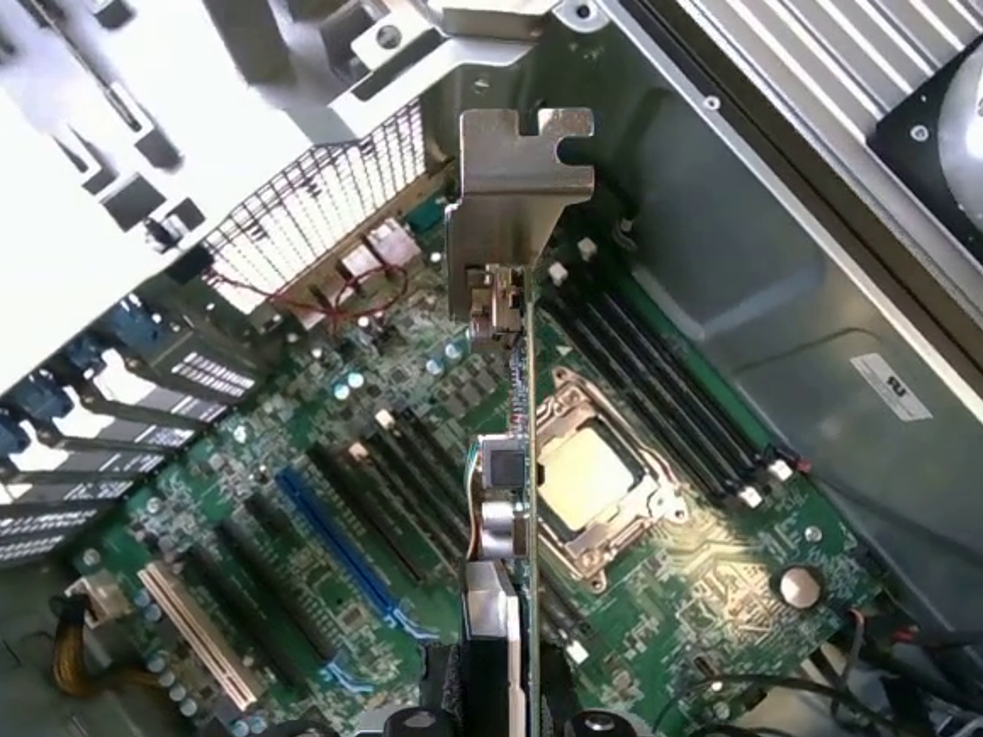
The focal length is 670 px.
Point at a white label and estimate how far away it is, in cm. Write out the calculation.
Position in the image: (873, 365)
Endpoints: (863, 355), (920, 420)
Size in pixels = √((920 - 863)² + (420 - 355)²) = 86 px
Real size ≈ 3.1 cm
Distance = focal length × real size / size in pixels = 670 × 3.1 / 86 = 24.2 cm
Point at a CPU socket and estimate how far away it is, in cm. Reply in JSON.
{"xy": [608, 488], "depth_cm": 33.8}
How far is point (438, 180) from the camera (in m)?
0.342
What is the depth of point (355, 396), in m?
0.353
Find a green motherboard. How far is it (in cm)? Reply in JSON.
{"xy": [311, 518], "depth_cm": 33.8}
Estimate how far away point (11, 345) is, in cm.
20.2
